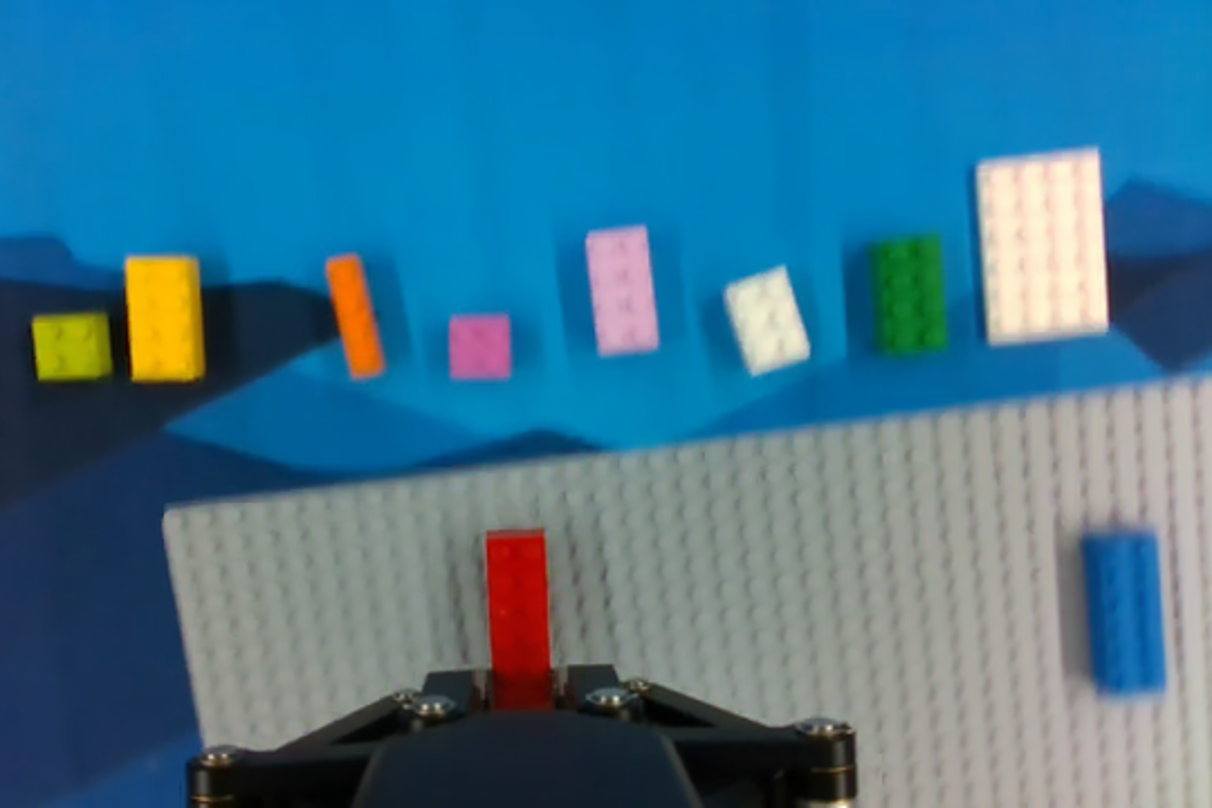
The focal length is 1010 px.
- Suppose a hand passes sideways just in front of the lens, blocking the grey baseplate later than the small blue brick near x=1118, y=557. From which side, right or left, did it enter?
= right
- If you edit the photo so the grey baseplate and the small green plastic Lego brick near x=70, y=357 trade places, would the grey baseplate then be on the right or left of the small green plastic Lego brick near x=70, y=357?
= left
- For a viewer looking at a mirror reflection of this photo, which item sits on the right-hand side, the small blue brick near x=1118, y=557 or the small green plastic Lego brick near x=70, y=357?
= the small green plastic Lego brick
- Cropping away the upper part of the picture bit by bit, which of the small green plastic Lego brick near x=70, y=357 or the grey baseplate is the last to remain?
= the grey baseplate
